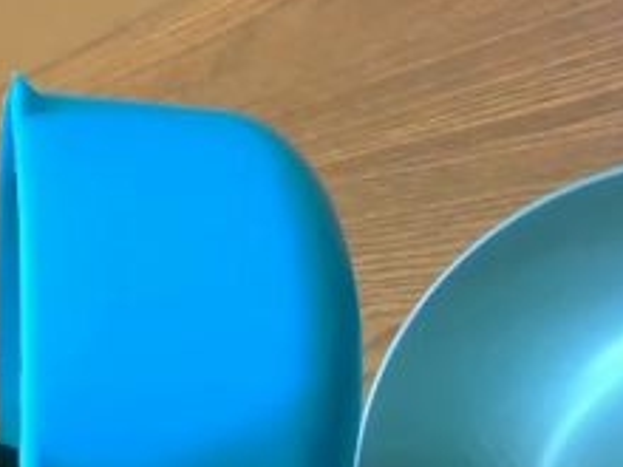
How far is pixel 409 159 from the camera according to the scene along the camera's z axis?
0.469 m

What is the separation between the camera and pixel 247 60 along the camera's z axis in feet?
1.917

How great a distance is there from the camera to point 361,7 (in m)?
0.536

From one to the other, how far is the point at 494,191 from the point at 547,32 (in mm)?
74

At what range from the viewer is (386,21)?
0.517 m

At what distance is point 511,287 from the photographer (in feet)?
0.997

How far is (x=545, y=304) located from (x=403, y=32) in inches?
9.21

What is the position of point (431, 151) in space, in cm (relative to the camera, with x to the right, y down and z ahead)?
(5.3, -3.7, 46.3)

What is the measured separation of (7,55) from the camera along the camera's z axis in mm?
733

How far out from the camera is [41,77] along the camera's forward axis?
754 mm

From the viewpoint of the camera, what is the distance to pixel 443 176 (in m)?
0.453

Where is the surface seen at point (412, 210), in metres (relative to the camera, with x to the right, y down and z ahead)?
(0.044, -0.010, 0.455)

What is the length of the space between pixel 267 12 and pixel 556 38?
0.204 m

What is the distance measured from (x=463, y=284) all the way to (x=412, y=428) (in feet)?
0.157

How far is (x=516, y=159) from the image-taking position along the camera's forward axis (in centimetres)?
43.0

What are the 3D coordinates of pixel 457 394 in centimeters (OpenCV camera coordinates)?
(4.5, 5.2, 31.1)
